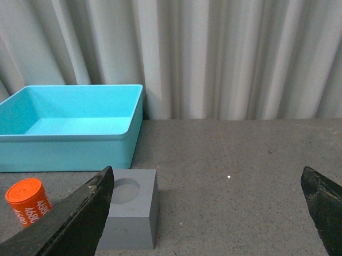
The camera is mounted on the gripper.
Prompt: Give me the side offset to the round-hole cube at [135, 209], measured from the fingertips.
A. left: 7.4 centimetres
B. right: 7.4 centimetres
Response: A.

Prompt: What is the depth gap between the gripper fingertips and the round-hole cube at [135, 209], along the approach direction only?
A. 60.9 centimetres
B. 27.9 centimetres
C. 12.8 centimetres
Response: C.

